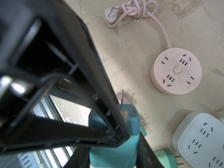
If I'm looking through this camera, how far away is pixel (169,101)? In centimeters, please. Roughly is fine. 23cm
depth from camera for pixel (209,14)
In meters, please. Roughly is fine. 0.25m
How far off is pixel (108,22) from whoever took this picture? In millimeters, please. 261mm
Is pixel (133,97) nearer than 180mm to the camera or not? no
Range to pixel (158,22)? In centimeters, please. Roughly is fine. 25cm
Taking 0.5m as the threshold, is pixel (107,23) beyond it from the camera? no
